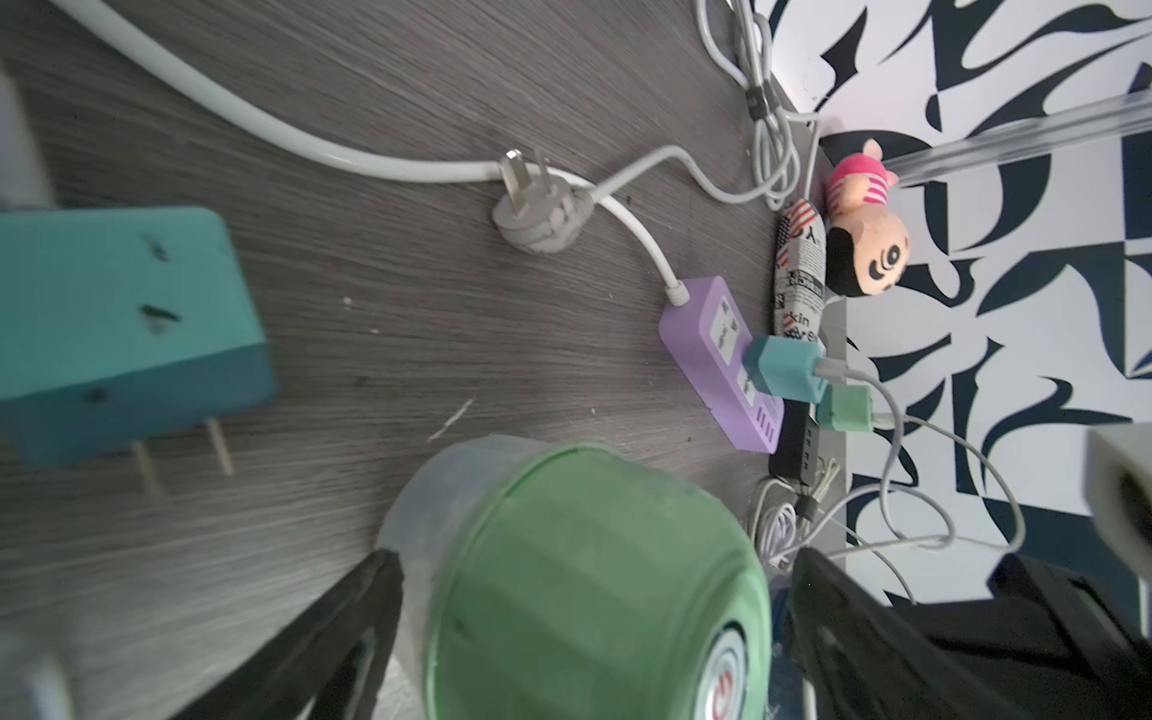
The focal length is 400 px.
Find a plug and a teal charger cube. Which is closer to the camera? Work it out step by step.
Plug: pixel (542, 213), depth ≈ 16.1 cm
Teal charger cube: pixel (134, 353), depth ≈ 8.2 cm
Comparison: 8.2 < 16.1
Closer to the camera: teal charger cube
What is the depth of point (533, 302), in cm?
19.2
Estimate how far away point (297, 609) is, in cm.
12.5
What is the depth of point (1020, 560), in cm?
15.0
